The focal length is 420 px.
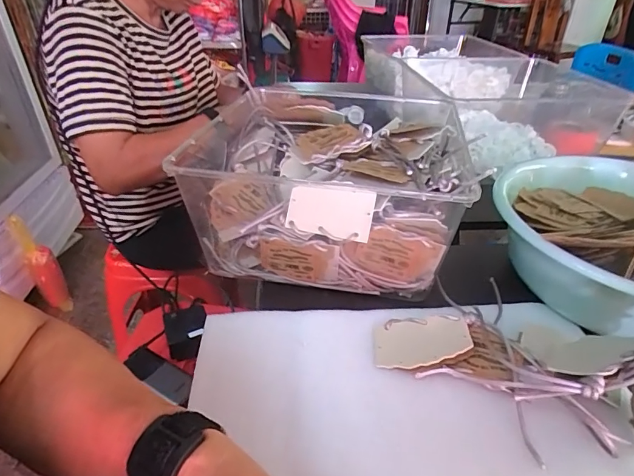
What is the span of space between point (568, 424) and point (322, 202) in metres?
0.28

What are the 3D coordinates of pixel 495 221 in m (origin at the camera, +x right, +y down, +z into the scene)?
(0.253, -0.024, 0.594)

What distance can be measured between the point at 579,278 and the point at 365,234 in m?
0.20

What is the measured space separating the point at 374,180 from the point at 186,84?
0.69m

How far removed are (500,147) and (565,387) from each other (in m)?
0.57

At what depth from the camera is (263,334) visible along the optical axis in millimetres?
406

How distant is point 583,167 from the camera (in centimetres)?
55.7

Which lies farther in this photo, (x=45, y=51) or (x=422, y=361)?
(x=45, y=51)

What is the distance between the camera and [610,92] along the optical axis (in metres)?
1.01

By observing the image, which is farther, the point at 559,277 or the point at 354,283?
the point at 354,283

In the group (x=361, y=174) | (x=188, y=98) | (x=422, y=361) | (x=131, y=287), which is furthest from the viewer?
(x=131, y=287)

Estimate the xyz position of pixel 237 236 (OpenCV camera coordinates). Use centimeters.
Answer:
(-9.1, -0.2, 47.9)

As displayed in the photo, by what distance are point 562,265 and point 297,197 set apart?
9.99 inches

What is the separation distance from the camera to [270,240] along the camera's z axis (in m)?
0.44

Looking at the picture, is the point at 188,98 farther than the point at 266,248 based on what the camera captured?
Yes

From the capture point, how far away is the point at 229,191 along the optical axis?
0.49m

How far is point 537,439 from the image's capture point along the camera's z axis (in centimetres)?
31.8

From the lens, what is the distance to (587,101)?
1001 mm

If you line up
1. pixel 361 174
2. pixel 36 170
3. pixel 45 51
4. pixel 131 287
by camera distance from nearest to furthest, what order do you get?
pixel 361 174 → pixel 45 51 → pixel 131 287 → pixel 36 170

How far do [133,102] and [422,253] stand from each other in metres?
0.63

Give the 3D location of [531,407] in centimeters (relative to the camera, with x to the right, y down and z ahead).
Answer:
(17.1, 13.6, 33.5)

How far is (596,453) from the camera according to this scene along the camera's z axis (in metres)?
0.31

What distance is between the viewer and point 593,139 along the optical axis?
0.93 metres
